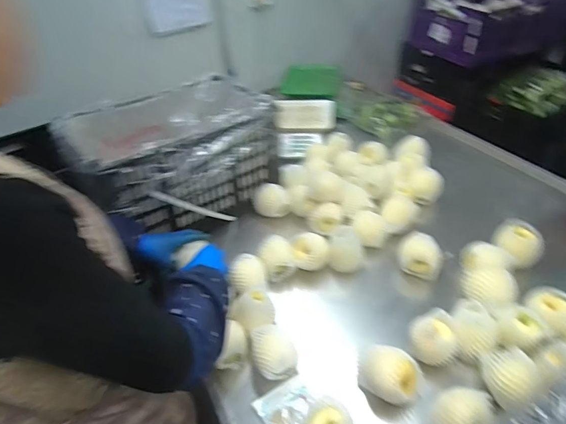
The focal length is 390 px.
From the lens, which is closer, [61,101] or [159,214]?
[159,214]

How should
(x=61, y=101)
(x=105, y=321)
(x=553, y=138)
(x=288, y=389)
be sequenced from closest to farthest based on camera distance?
(x=105, y=321)
(x=288, y=389)
(x=61, y=101)
(x=553, y=138)

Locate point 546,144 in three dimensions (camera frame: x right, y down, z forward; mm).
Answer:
(1026, -264, 1573)

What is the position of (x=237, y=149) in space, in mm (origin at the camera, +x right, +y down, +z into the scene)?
(-116, -160, 992)

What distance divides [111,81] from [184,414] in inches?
43.60

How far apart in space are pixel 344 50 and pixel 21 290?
1.658 m

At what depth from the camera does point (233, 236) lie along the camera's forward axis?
1107 mm

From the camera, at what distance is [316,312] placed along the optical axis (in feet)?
2.927

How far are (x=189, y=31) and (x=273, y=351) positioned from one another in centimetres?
121.5

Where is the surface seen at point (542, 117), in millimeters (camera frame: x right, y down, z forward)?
(1007, -369, 1567)

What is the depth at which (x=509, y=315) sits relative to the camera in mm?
734

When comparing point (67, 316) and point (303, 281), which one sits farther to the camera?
point (303, 281)

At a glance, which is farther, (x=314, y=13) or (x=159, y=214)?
(x=314, y=13)

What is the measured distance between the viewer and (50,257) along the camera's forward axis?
15.46 inches

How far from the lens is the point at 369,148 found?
1.167 metres

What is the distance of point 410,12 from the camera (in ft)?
5.925

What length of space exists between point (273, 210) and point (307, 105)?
45.5cm

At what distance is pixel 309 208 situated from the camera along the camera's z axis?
1.045 m

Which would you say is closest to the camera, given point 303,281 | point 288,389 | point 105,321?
point 105,321

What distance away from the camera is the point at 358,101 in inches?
63.09

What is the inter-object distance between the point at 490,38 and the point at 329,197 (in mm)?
1057

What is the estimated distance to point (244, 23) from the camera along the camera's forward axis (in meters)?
1.516

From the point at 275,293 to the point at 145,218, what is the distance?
0.359 meters
